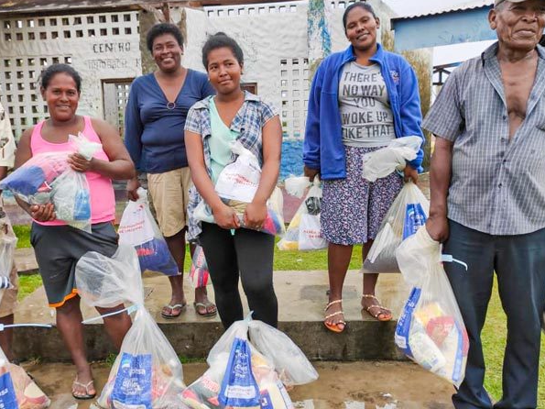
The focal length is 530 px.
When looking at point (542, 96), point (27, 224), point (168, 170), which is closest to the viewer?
point (542, 96)

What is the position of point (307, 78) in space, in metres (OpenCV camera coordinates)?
(0.59, -2.15, 9.12)

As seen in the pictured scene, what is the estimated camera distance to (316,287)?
11.8 feet

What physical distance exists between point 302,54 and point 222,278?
7.24m

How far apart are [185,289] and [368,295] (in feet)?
4.31

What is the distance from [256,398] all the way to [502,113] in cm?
147

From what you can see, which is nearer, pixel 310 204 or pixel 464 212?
pixel 464 212

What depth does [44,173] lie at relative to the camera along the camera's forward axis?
2.23m

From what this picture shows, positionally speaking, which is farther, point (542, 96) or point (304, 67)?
point (304, 67)

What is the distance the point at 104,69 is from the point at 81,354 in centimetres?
725

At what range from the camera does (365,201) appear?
8.99ft

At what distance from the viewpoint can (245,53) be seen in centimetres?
913

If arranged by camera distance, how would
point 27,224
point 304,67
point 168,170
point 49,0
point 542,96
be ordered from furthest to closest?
point 304,67
point 27,224
point 49,0
point 168,170
point 542,96

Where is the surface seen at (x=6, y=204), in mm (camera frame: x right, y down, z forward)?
(-4427, -8, 8595)

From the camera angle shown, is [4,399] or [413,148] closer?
[4,399]

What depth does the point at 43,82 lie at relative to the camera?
94.0 inches

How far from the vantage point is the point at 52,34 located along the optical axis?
29.2 ft

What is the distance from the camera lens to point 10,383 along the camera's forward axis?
2.24 metres

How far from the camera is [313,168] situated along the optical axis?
2873 millimetres

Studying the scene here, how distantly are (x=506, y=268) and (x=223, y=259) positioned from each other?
3.87ft

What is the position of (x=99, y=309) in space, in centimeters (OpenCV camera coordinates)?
(-86, 52, 258)

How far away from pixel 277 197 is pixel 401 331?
1004mm

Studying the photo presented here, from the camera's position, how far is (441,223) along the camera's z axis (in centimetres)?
224
